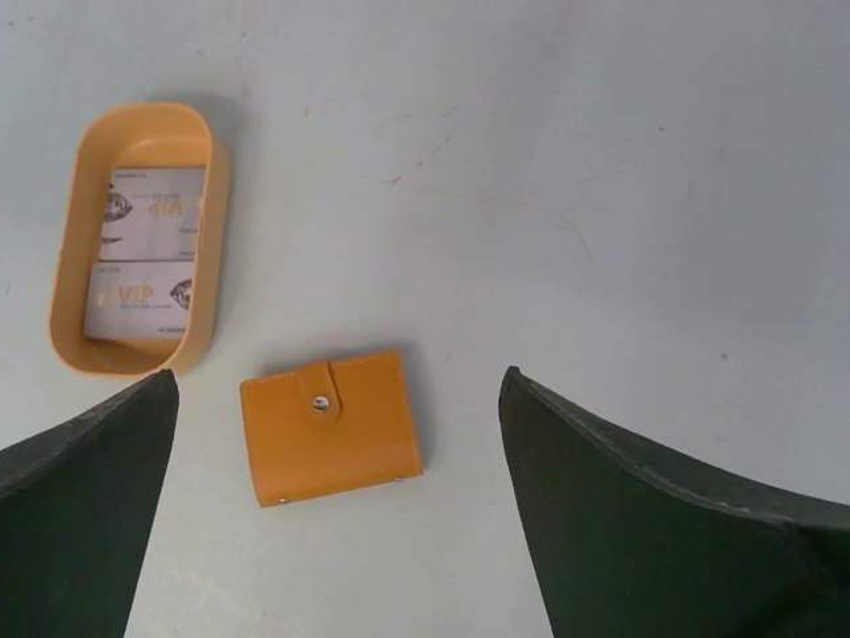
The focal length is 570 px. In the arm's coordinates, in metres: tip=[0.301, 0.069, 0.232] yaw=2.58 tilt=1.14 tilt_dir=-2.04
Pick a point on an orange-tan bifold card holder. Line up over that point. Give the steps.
Orange-tan bifold card holder: pixel (327, 412)
Going straight down, the gripper lands at: (400, 424)
Error right in the picture ≈ -0.044 m
Error up in the picture ≈ 0.008 m
Picture right, in the arm's axes = (cos(yaw), sin(yaw)) = (cos(2.58), sin(2.58)) = (-0.846, 0.533)
Picture up, in the arm's axes = (-sin(yaw), cos(yaw)) = (-0.533, -0.846)
Move = error right × picture right + error up × picture up = -0.044 × (-0.846, 0.533) + 0.008 × (-0.533, -0.846) = (0.033, -0.030) m
Target = tip + move = (0.301, 0.069) + (0.033, -0.030) = (0.334, 0.039) m
Distance to move = √(0.033² + (-0.030)²) = 0.045 m
Lined up before the move (within 0.02 m)? 0.045 ≥ 0.02, so no
